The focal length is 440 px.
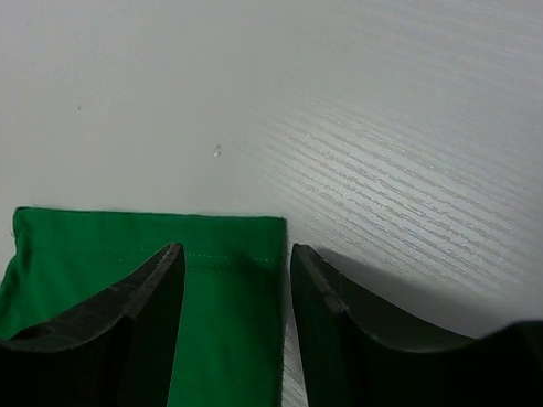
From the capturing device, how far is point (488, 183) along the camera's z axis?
0.418ft

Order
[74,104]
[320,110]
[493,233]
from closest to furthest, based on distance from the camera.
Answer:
[493,233], [320,110], [74,104]

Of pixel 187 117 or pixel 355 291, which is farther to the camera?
pixel 187 117

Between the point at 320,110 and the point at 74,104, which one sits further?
the point at 74,104

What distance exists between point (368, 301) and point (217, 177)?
0.096 m

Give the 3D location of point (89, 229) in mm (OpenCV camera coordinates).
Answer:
(-89, 13, 207)

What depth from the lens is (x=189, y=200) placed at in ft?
0.593

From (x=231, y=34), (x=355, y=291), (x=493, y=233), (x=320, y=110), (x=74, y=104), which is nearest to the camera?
(x=355, y=291)

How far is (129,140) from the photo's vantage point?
202mm

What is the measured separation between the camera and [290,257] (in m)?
0.157

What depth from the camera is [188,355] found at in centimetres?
17.2

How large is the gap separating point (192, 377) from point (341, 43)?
0.452 ft

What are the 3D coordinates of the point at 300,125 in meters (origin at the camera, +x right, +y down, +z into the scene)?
(0.010, -0.028, 0.158)

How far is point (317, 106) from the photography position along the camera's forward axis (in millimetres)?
155

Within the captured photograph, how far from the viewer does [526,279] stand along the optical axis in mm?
121

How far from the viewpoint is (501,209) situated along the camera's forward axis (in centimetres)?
12.5

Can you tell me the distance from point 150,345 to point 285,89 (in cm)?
10.5

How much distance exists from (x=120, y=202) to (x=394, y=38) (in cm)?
13.6

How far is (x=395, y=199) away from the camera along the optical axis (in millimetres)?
140

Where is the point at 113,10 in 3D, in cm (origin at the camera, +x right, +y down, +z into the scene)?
(-8.2, -10.0, 21.7)

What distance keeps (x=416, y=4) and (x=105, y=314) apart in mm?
130

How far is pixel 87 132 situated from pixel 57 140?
26 millimetres

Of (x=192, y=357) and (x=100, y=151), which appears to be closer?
(x=192, y=357)
